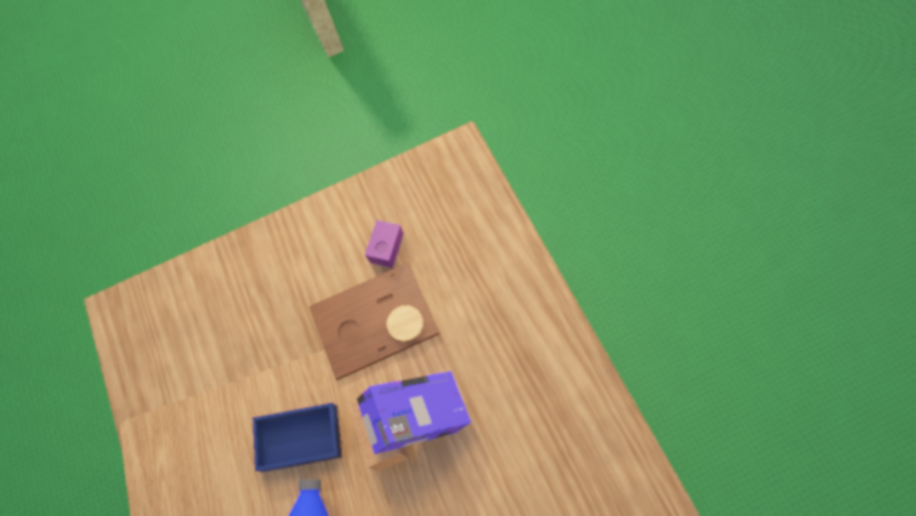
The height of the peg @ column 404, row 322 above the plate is 0.9 cm.
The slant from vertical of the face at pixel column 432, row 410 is 49°.
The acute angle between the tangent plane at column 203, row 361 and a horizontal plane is 0°.
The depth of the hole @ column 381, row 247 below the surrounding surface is 0.3 cm.
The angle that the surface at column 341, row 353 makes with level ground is 0°.
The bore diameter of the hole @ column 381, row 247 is 2.0 cm.
